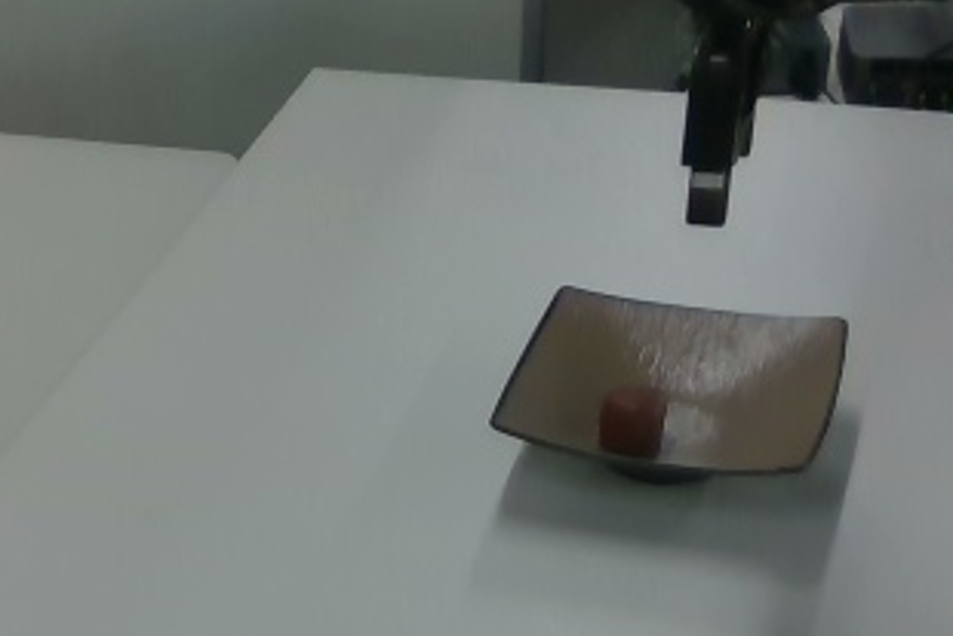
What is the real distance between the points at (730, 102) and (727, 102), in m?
0.002
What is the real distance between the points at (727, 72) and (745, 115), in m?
0.04
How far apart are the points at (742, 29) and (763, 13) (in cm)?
1.3
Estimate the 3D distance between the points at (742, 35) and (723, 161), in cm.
6.7
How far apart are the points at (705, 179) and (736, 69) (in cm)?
7.0
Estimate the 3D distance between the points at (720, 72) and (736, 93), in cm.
1.4
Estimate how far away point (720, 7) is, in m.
1.00
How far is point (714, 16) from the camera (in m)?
1.01
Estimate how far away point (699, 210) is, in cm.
105.3
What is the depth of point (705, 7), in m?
1.01
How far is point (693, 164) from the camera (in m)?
1.02
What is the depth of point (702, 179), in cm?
104.2
